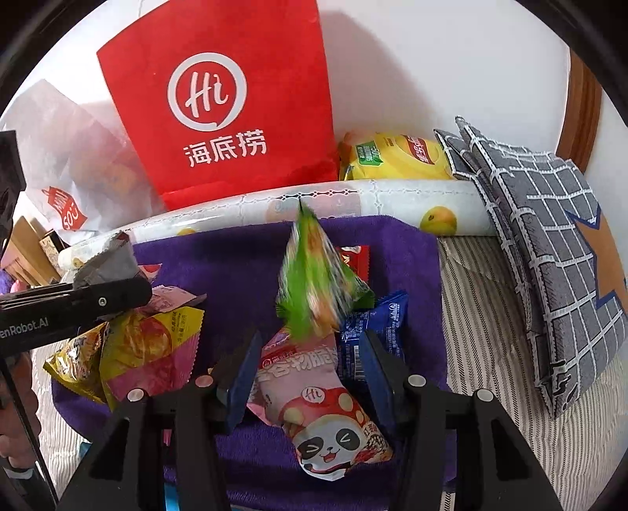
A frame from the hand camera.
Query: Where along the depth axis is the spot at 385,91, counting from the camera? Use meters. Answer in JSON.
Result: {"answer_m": 0.245}
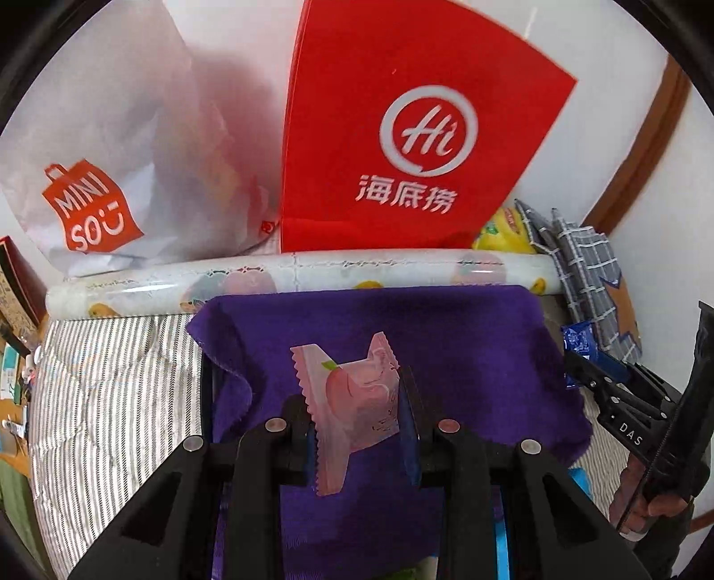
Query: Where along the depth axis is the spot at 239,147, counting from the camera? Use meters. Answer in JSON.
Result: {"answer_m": 0.209}
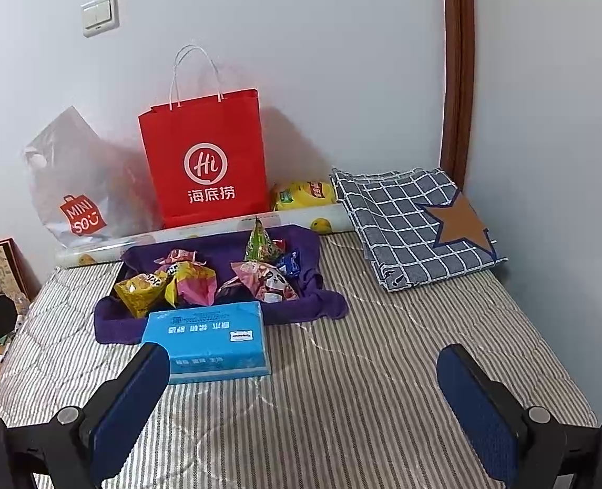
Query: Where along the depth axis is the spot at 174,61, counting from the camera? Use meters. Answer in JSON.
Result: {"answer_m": 0.562}
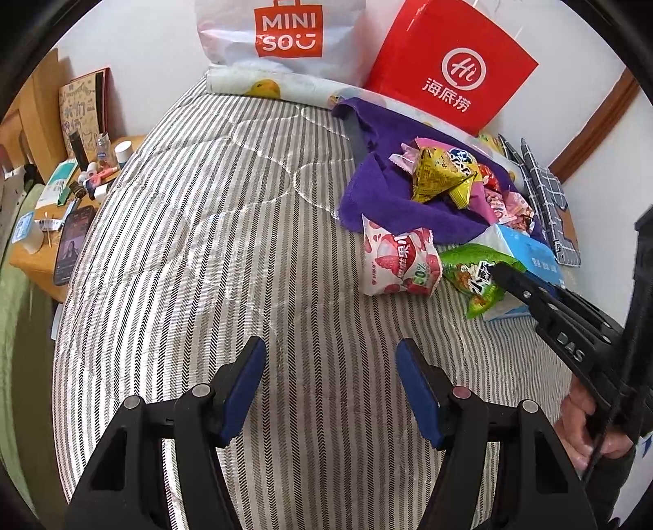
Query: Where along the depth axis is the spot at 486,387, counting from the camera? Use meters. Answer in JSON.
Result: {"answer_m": 0.181}
